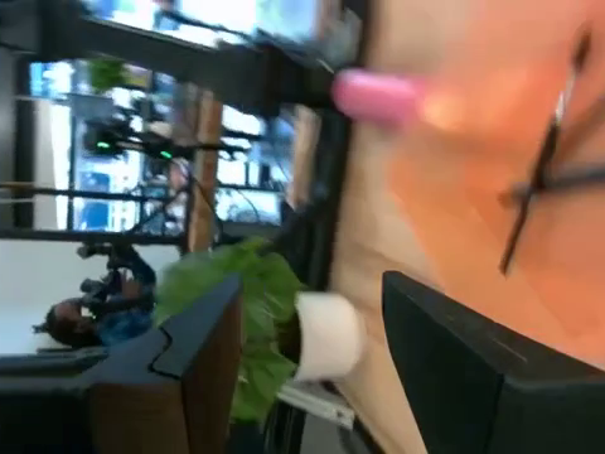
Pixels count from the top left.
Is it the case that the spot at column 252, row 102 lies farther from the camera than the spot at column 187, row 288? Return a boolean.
true
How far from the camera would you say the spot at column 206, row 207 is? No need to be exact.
59 inches
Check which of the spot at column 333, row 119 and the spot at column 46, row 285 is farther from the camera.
the spot at column 46, row 285
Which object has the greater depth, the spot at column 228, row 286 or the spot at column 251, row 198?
the spot at column 251, row 198
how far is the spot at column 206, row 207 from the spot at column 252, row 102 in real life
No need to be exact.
43 inches
